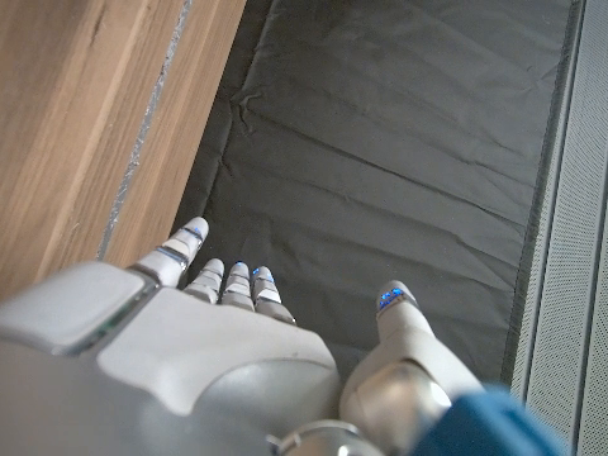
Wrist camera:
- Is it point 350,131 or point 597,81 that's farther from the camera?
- Point 597,81
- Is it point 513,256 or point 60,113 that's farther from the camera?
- Point 513,256
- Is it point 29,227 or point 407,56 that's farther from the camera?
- Point 407,56
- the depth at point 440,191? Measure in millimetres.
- 689mm
